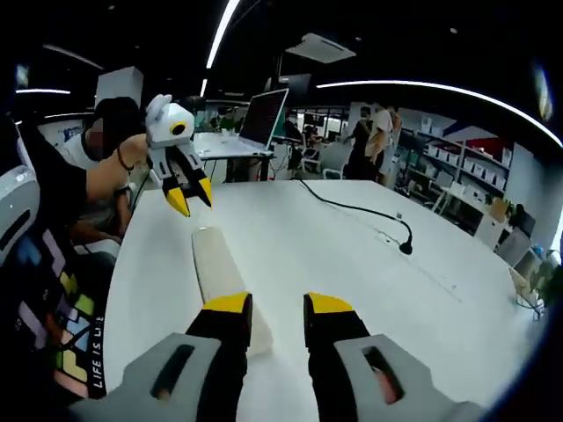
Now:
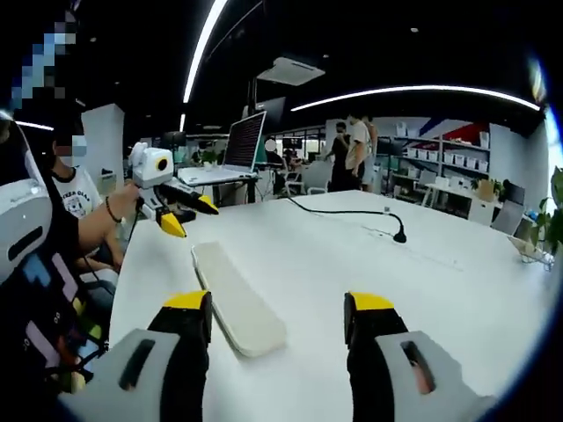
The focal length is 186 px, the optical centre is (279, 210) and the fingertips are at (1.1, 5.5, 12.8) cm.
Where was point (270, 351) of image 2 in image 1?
[255, 355]
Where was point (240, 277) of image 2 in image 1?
[235, 270]
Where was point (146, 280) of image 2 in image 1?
[145, 262]
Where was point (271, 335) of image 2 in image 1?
[256, 338]
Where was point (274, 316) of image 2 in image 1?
[260, 317]
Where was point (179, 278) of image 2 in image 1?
[177, 263]
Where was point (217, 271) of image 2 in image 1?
[214, 260]
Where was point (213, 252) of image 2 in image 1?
[213, 239]
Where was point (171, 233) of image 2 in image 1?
[175, 209]
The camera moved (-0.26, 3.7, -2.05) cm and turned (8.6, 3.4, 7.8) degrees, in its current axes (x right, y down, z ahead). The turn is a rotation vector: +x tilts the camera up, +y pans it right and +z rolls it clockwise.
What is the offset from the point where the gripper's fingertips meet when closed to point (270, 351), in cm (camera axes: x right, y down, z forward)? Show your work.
Match in image 1: (255, 355)
Lens distortion: too large to triangulate
Depth ~ 15.2 cm
Right of the camera ~ -0.9 cm
Down from the camera ~ 14.5 cm
From the fingertips = (right, down, depth) - fingertips = (-0.9, 14.5, 15.2) - (1.1, 5.5, 12.8) = (-2.0, 9.0, 2.4) cm
Between the fingers? no
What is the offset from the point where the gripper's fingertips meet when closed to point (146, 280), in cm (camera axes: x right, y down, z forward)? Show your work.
Match in image 1: (145, 262)
Lens distortion: large, but it has little effect on this depth
Corrected for the turn = (145, 262) rotated by (-8.6, -3.4, -7.8) degrees = (129, 318)
Shift in y = 318 - 280 = 38 px
Pixels from centre = 318 - 210 = 108 px
Depth = (focal length * move down - pixels from centre * move ahead) / shift = (186 * 3.7 - 108 * (-2.05)) / 38 = (688.2 - (-221.4)) / 38 = 909.6 / 38 = 23.9 cm
Right of the camera ~ -22.5 cm
Down from the camera ~ 11.9 cm
From the fingertips = (right, down, depth) - fingertips = (-22.5, 11.9, 23.9) - (1.1, 5.5, 12.8) = (-23.6, 6.4, 11.1) cm
Between the fingers? no
